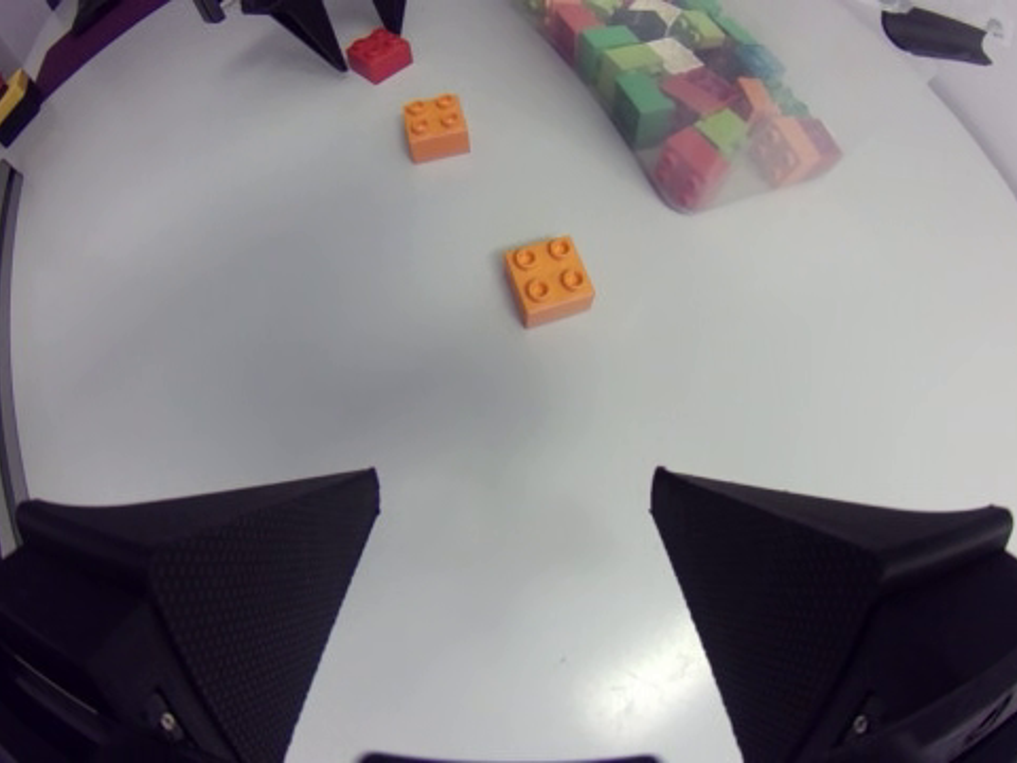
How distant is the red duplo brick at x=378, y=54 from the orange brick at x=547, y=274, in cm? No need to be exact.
roughly 19 cm
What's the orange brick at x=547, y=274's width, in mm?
roughly 32 mm
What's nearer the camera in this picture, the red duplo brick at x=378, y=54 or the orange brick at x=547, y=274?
the orange brick
